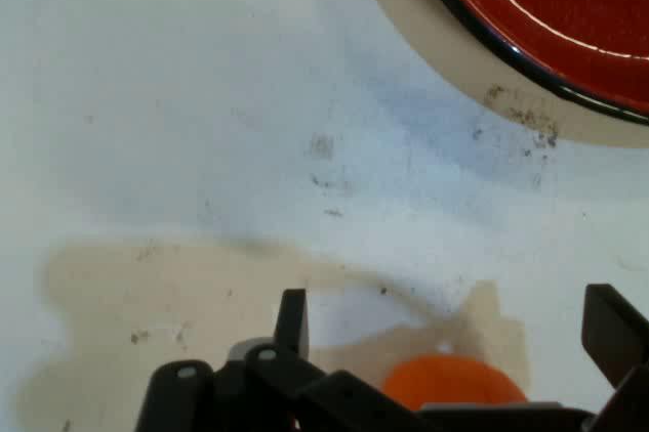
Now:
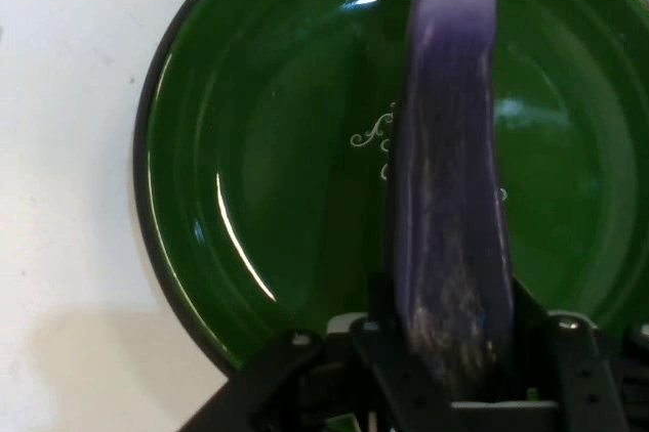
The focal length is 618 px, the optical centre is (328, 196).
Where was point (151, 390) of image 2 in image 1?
out of view
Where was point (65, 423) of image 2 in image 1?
out of view
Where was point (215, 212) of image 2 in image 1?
out of view
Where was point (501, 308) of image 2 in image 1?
out of view
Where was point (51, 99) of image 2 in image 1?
out of view
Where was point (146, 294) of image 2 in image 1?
out of view
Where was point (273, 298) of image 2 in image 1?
out of view
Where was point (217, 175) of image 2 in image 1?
out of view
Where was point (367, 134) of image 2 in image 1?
out of view
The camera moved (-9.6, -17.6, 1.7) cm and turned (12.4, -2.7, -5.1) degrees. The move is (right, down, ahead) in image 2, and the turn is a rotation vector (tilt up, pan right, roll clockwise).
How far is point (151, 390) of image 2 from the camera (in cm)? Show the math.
Match in image 1: out of view, so can't triangulate
Depth ~ 24.3 cm
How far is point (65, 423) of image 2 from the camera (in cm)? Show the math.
Match in image 1: out of view, so can't triangulate
Depth ~ 23.9 cm
